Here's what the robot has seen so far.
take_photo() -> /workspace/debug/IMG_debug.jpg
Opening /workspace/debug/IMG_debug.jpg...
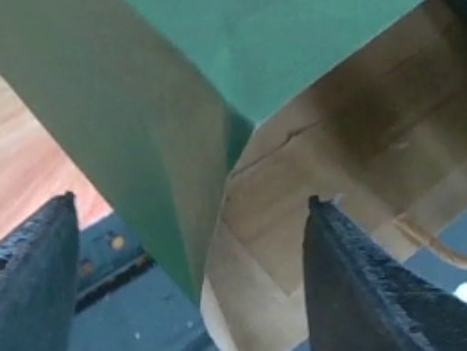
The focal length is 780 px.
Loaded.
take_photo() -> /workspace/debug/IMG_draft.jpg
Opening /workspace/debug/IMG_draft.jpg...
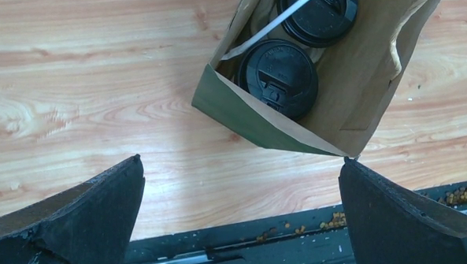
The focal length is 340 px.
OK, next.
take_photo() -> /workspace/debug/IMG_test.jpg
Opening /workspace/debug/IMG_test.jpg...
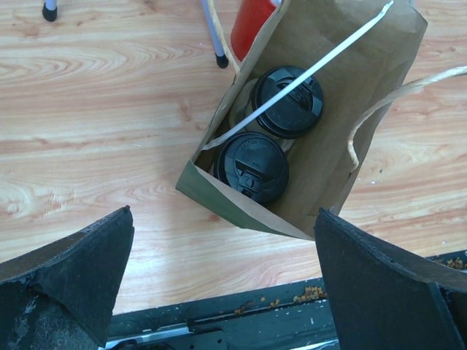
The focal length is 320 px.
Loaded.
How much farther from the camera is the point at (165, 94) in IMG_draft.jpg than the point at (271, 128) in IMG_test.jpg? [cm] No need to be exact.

8cm

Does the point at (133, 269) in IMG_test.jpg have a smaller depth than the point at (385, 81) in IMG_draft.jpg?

No

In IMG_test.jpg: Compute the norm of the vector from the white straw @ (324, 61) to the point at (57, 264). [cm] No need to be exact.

28cm

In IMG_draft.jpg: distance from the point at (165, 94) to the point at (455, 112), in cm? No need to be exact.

44cm

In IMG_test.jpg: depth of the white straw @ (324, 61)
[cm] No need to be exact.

29cm

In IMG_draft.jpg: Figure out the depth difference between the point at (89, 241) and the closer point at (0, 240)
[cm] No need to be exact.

3cm

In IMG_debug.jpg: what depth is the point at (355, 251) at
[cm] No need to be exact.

12cm

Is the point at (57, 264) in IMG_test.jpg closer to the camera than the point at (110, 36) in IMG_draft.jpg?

Yes

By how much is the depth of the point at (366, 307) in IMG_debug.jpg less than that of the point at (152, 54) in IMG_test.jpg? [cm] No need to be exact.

40cm

